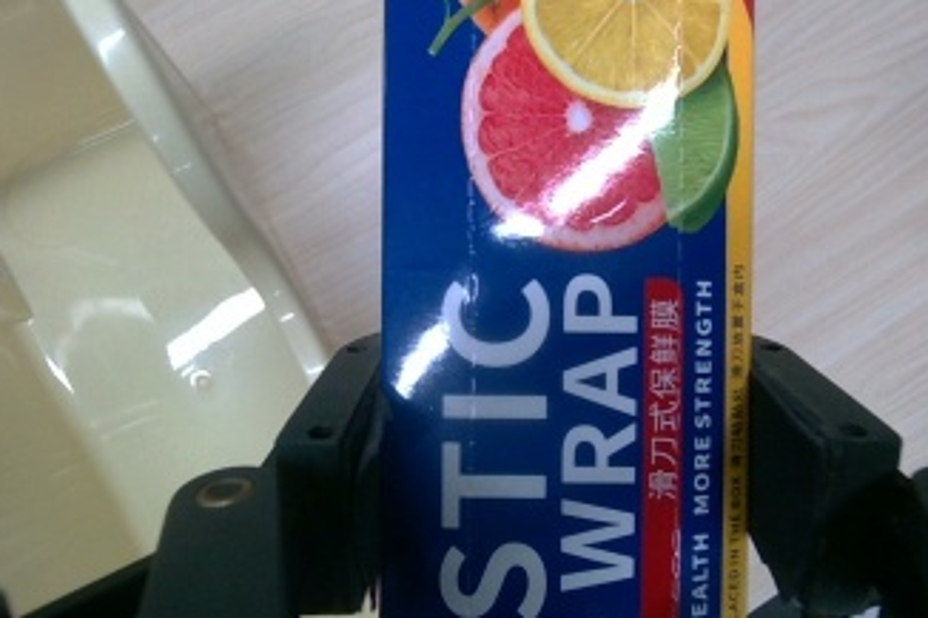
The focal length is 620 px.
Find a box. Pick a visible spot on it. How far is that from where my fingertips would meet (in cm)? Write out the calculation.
Where the fingertips would meet: pixel (548, 377), depth ≈ 11.4 cm
Box: pixel (567, 123), depth ≈ 8.6 cm
Forward = object depth − fingertip depth = 8.6 − 11.4 = -2.8 cm
Right of the fingertips ≈ 0.0 cm
Down from the fingertips ≈ -3.7 cm
Total distance = √(forward² + right² + down²) = √((-2.8)² + 0.0² + (-3.7)²) = 4.6 cm
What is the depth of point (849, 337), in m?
0.390
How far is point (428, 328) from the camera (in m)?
0.086
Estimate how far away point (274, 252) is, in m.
0.197
